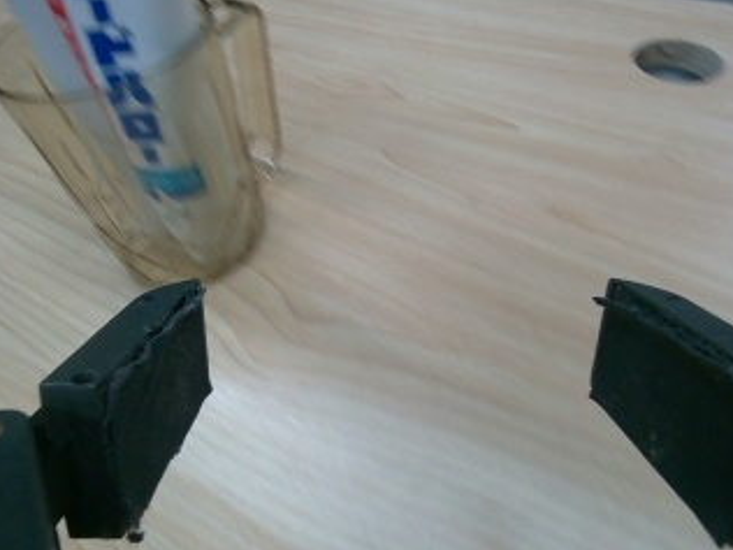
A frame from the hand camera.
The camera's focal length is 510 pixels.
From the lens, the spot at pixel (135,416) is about 70 mm away.
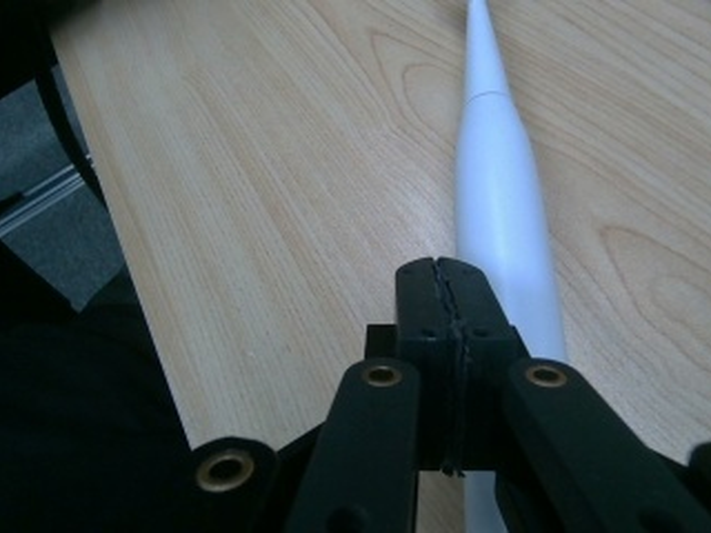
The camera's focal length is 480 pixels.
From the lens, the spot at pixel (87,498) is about 165 mm away.
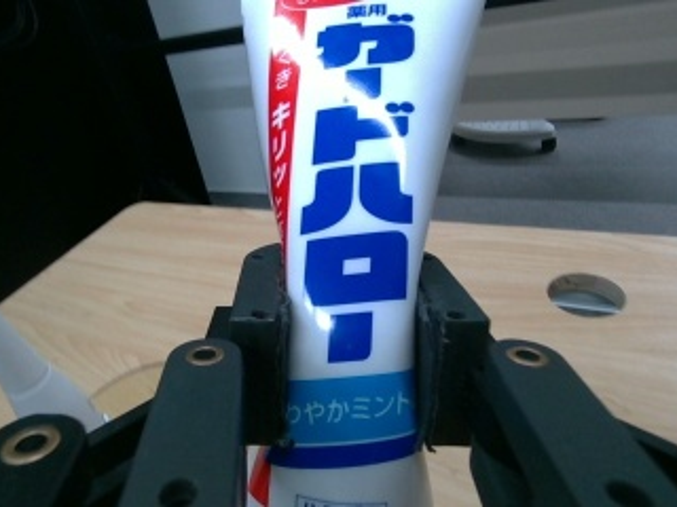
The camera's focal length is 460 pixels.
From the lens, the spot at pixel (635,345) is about 314 mm away.
